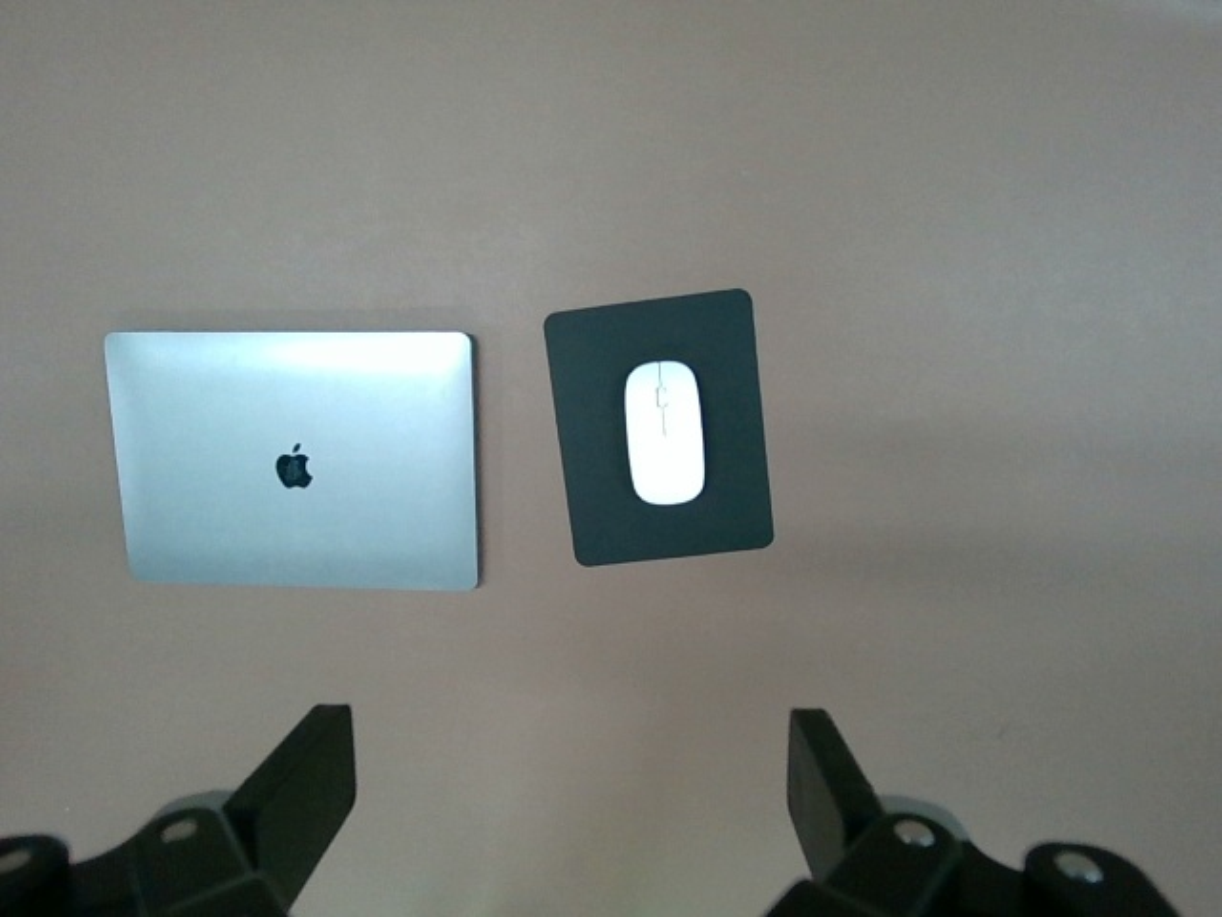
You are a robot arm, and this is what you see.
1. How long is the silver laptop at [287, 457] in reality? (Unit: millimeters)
Approximately 305mm.
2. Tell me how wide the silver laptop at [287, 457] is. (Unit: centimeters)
Probably around 21.0cm.
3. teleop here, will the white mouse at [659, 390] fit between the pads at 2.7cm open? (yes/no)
no
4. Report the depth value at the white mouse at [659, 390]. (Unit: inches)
It's about 22.5in away.
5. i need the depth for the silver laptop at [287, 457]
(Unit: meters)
Close to 0.607m.
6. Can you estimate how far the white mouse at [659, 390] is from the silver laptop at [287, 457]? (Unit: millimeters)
About 310mm apart.
